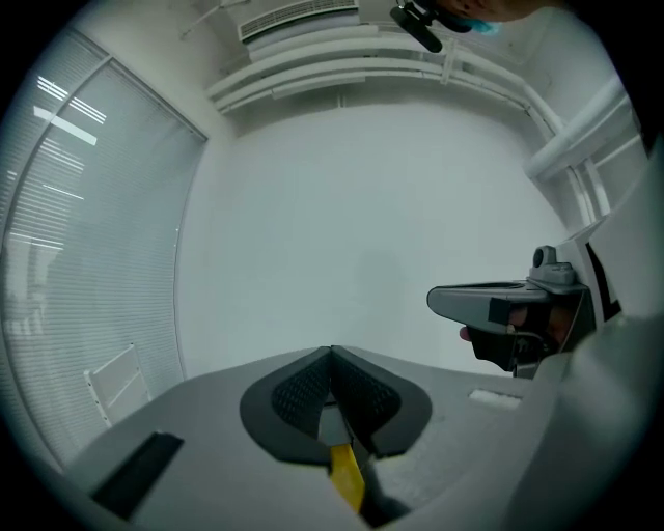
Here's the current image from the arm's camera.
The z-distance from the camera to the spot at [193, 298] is 866 mm.
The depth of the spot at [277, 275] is 852 mm.
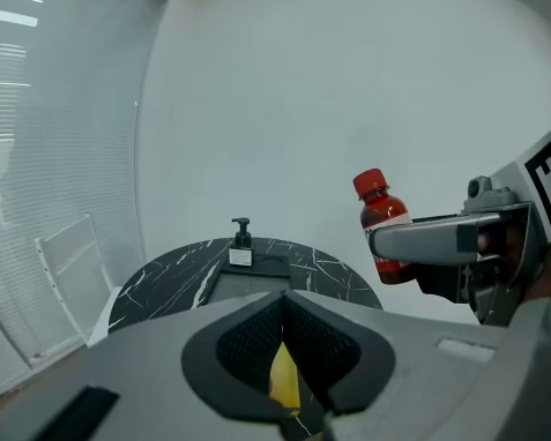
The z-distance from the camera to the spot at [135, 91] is 748 mm.
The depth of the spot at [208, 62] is 765 mm.
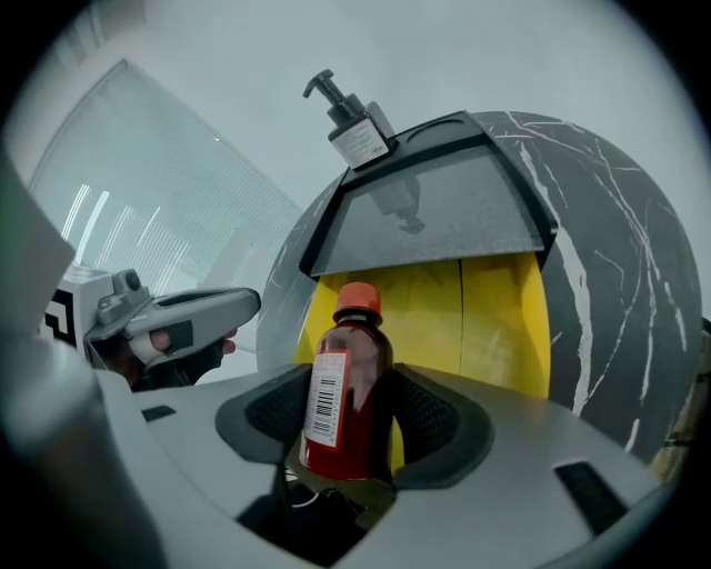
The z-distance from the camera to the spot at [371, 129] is 160 mm.
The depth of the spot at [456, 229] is 105 mm.
